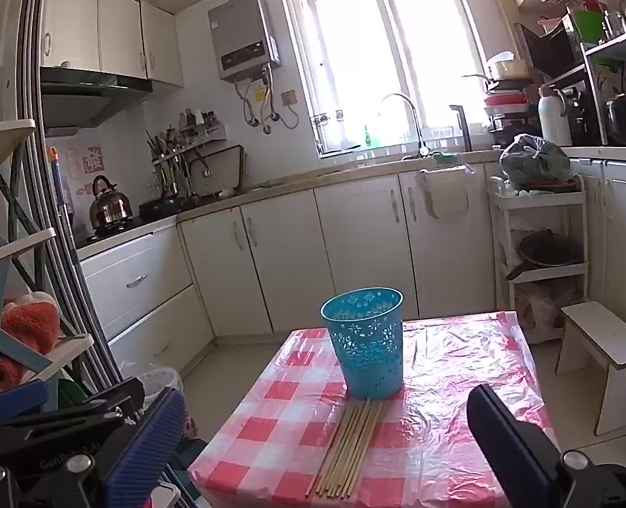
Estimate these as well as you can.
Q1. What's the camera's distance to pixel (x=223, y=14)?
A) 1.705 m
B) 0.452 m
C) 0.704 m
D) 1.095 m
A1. A

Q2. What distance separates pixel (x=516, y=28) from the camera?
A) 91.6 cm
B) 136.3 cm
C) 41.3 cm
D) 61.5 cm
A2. B

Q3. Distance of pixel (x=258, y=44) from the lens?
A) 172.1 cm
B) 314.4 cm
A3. A

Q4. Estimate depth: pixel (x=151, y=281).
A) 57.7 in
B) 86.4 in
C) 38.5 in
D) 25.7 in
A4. A

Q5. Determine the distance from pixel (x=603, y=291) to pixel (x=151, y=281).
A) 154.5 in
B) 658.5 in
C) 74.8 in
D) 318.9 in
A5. C

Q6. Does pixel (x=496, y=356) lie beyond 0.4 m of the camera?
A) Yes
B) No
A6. A

